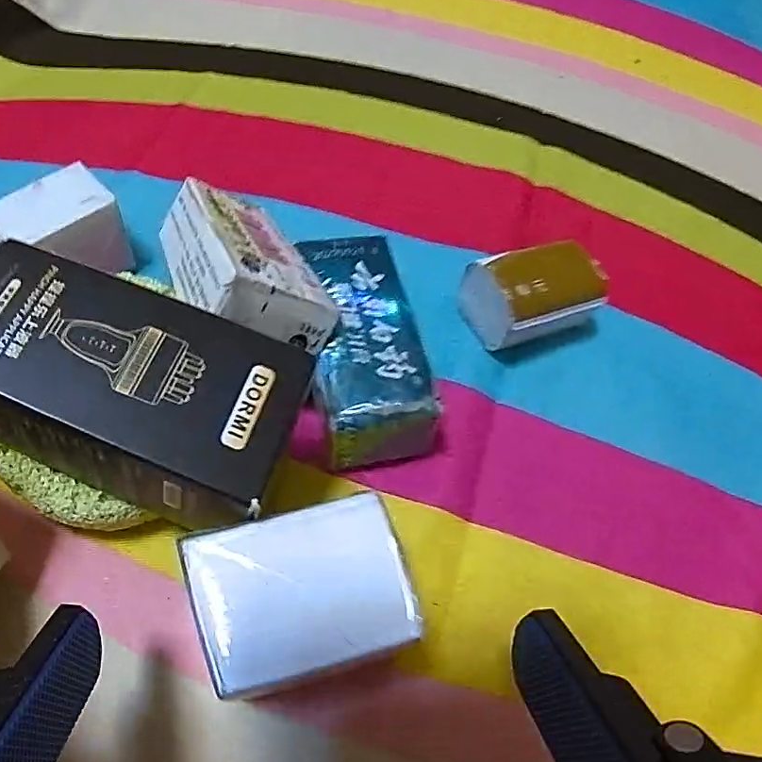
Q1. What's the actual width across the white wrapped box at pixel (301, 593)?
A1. Maybe 0.043 meters.

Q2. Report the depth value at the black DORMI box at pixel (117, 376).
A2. Approximately 0.112 meters.

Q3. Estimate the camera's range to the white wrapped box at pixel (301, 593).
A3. Somewhere near 0.110 meters.

